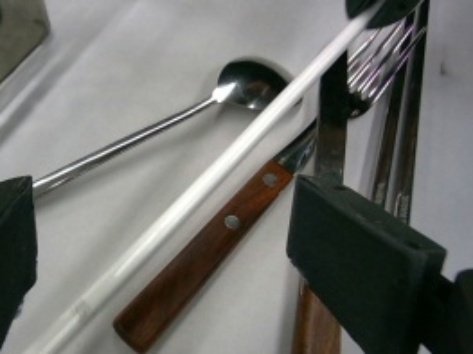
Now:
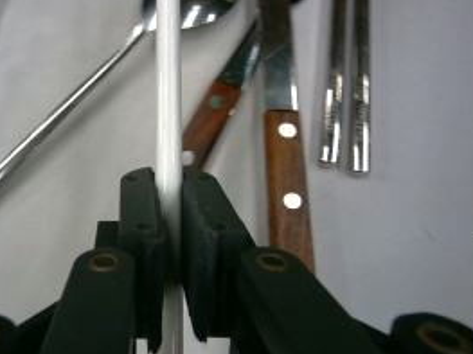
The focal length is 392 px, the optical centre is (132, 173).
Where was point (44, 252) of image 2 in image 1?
[60, 275]
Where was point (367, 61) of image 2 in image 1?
[410, 183]
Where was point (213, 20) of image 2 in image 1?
hidden
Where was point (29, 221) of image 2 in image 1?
[54, 241]
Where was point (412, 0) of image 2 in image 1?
[454, 146]
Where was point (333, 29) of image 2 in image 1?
[382, 150]
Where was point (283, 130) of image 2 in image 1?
hidden
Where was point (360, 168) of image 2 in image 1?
hidden
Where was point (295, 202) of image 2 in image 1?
hidden
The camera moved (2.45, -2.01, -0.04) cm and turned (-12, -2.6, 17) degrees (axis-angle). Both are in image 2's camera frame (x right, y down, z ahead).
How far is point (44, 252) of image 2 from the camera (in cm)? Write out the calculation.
Same point in image 1: (60, 275)
Lens distortion: small
With the camera's turn undone = (60, 275) rotated by (12, 2.6, -17) degrees = (100, 205)
Disparity in x = 100 - 44 = 56 px
Pixels from centre = 100 - 132 = -32 px
Depth = (focal length × move right - pixels from centre × move ahead) / disparity = (392 × 2.45 - (-32) × (-0.04)) / 56 = (960.4 - 1.28) / 56 = 959.12 / 56 = 17.1 cm
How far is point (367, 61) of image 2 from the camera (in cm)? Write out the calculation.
Same point in image 1: (410, 183)
Lens distortion: small
With the camera's turn undone = (410, 183) rotated by (12, 2.6, -17) degrees = (427, 8)
Disparity in x = 427 - 367 = 60 px
Pixels from centre = 427 - 132 = 295 px
Depth = (focal length × move right - pixels from centre × move ahead) / disparity = (392 × 2.45 - 295 × (-0.04)) / 60 = (960.4 - (-11.8)) / 60 = 972.2 / 60 = 16.2 cm
